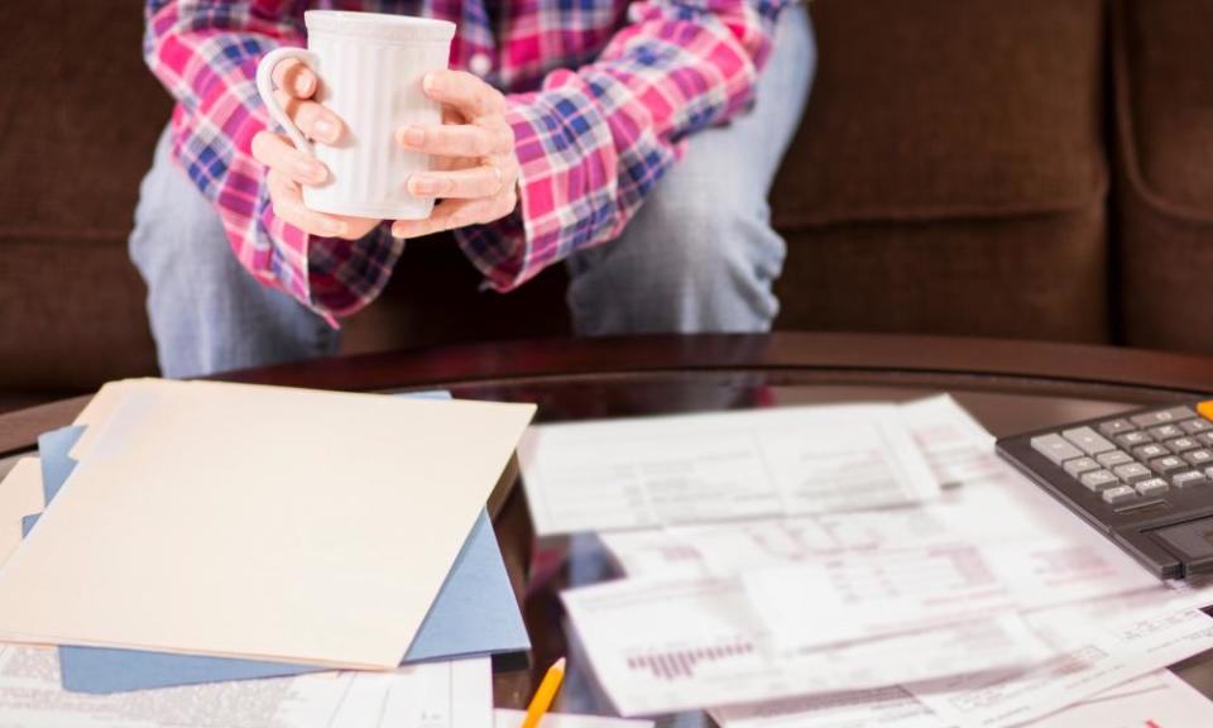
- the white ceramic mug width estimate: 5 in
